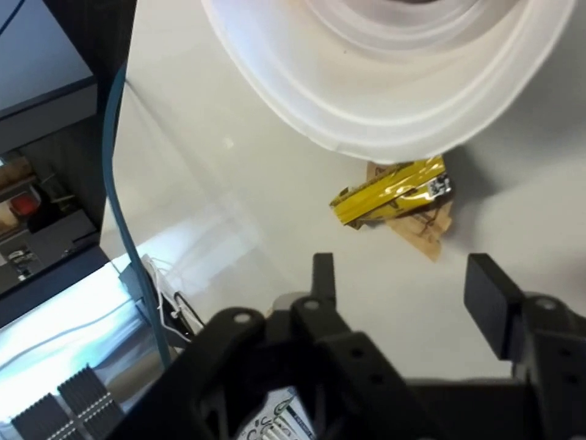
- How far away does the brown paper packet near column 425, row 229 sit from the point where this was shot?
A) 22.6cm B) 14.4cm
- A) 22.6cm
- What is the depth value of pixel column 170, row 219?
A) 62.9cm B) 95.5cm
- A) 62.9cm
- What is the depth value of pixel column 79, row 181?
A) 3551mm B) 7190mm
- A) 3551mm
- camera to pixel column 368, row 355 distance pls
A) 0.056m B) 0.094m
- B) 0.094m
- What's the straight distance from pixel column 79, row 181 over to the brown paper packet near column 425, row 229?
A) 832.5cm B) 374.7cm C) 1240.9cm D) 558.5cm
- B) 374.7cm
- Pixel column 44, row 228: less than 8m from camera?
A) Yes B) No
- A) Yes
